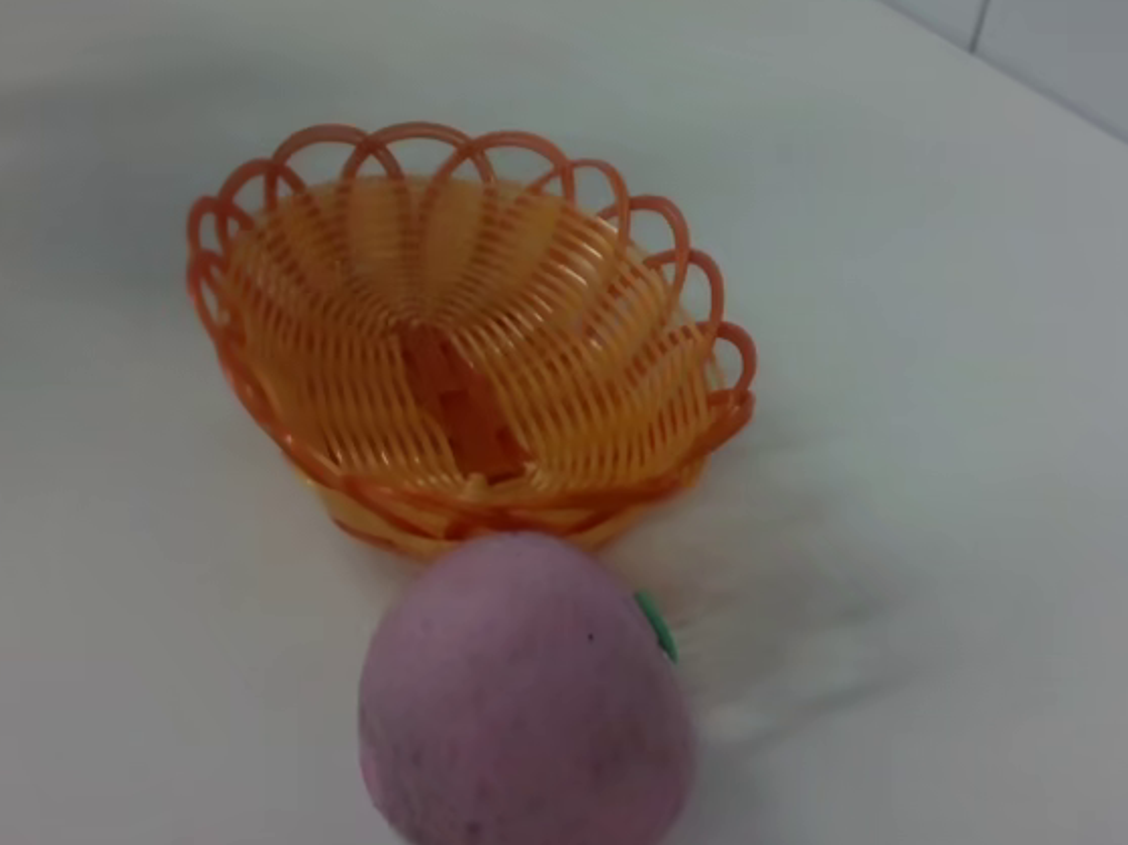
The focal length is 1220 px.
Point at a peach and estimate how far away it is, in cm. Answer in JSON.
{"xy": [522, 738], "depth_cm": 20.7}
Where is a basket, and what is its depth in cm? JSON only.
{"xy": [467, 364], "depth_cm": 33.1}
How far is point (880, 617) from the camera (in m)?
0.276
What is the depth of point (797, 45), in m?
0.536
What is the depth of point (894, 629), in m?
0.273
